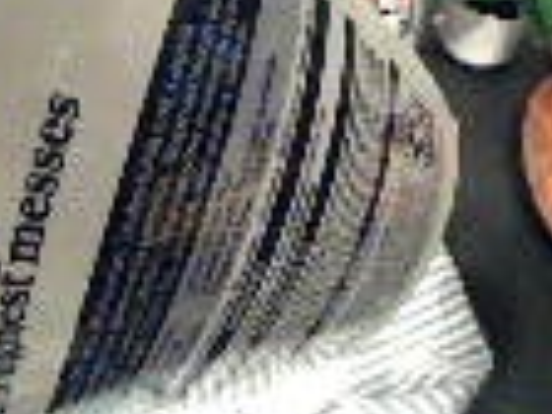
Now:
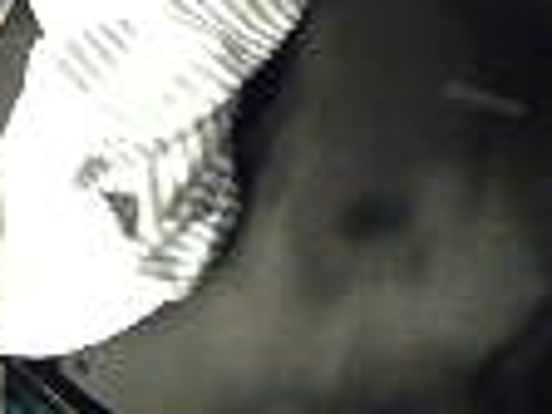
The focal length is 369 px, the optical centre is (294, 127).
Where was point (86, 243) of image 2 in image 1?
out of view
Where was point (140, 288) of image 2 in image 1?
out of view
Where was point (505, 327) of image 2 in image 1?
out of view
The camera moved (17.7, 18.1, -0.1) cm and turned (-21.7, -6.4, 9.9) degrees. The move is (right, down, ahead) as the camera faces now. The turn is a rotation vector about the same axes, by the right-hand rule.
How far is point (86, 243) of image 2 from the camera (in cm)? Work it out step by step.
Match in image 1: out of view, so can't triangulate
Depth by eye: about 25.3 cm
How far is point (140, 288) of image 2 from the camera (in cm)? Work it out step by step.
Match in image 1: out of view, so can't triangulate
Depth by eye: about 22.3 cm
